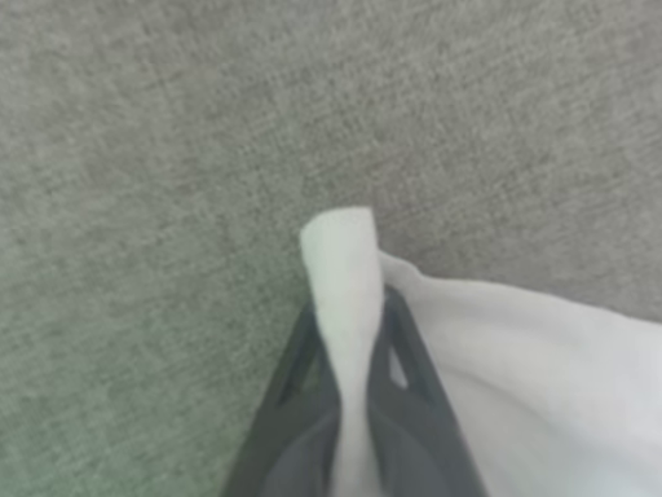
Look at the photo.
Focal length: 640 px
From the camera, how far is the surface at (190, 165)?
8.2 centimetres
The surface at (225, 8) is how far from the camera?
8.0 centimetres
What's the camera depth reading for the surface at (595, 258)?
8.6 centimetres
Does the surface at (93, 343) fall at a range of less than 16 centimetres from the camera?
yep
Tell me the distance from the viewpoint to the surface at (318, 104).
8.2 centimetres
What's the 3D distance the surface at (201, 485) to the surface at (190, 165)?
4.3 centimetres
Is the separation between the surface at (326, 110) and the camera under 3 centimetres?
nope
